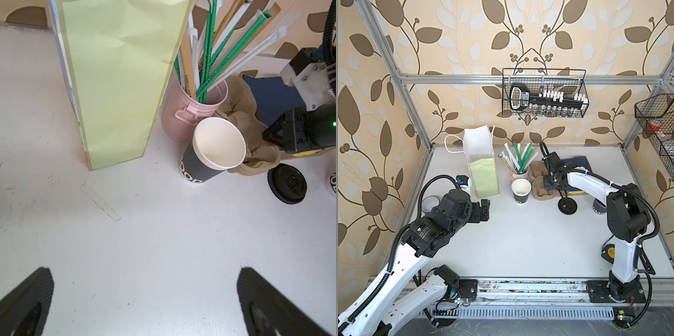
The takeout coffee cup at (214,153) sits 0.30 m from the camera.
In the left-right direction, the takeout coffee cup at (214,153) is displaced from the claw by 0.11 m right.
